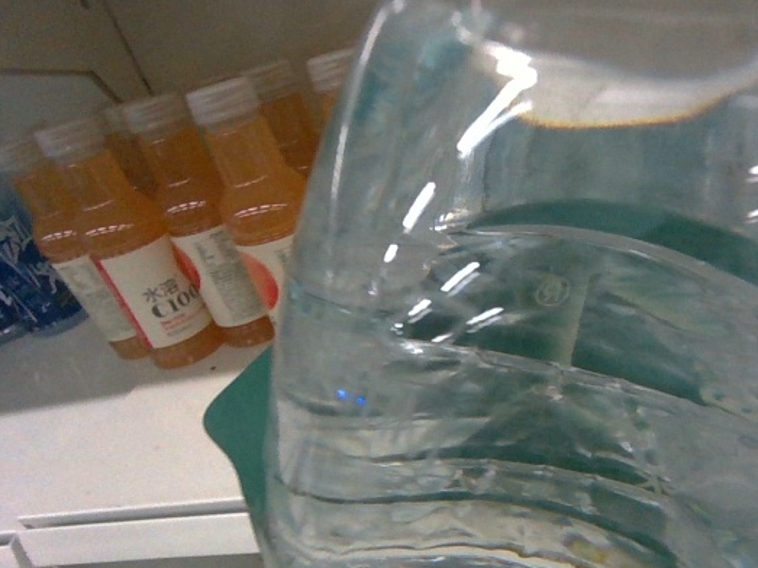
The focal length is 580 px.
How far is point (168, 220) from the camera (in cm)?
42.9
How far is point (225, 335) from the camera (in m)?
0.483
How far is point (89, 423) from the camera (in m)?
0.459
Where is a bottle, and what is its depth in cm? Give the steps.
Position in the image: (190, 193)
Endpoints: (153, 97), (247, 345)
Size in pixels = sqrt((247 - 153)**2 + (345 - 97)**2) = 265 px
Real size ~ 19.4 cm
Depth = focal length * real size / size in pixels = 580 * 19.4 / 265 = 42.5 cm
